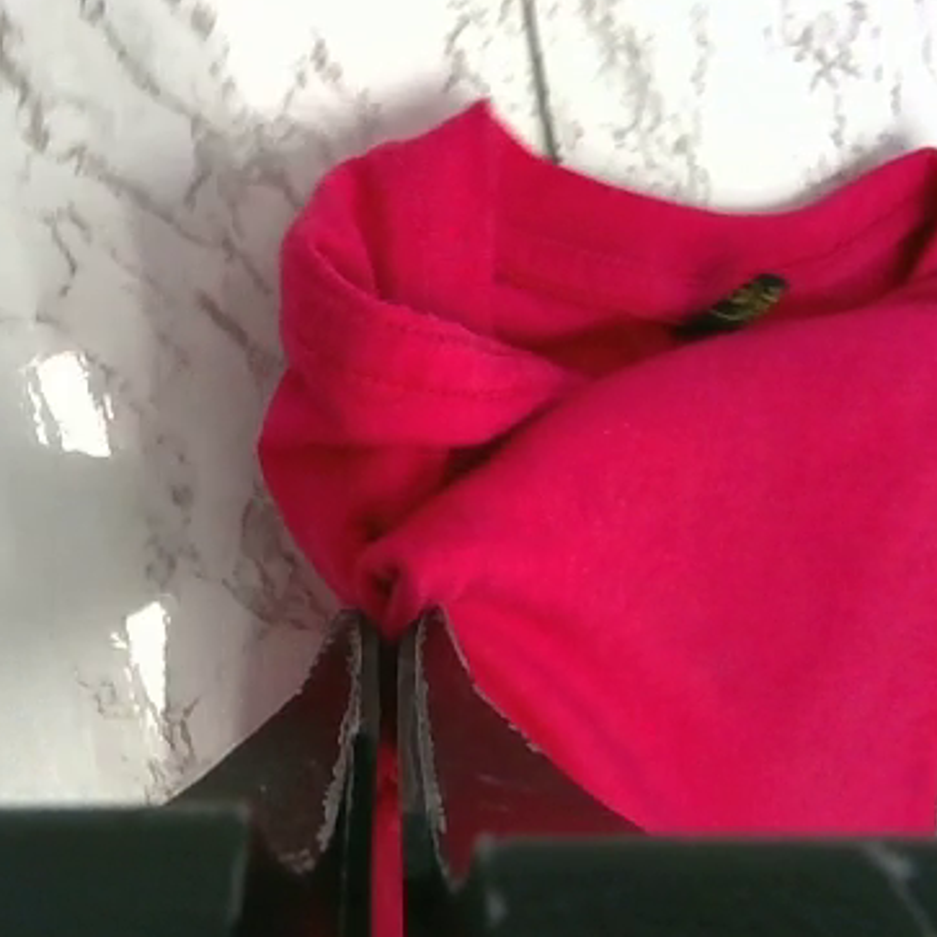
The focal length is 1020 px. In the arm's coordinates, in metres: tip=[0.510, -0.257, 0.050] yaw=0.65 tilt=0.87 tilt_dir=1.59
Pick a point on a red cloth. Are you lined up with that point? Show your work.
Red cloth: pixel (700, 553)
Where the gripper would land, going straight down: (293, 578)
Gap right in the image: about 0.083 m
Gap up in the image: about -0.005 m, after correcting for the viewing angle (in raw pixels, the point is above the landing spot)
Image right, in the arm's axes = (cos(yaw), sin(yaw)) = (cos(0.65), sin(0.65)) = (0.796, 0.605)
Image up, in the arm's axes = (-sin(yaw), cos(yaw)) = (-0.605, 0.796)
Move = gap right * image right + gap up * image up = 0.083 * (0.796, 0.605) + (-0.005) * (-0.605, 0.796) = (0.069, 0.046) m
Goal = tip + move = (0.510, -0.257) + (0.069, 0.046) = (0.579, -0.211) m
Distance to move = sqrt(0.069^2 + 0.046^2) = 0.083 m
Lined up (within 0.02 m)? 0.083 >= 0.02, so no
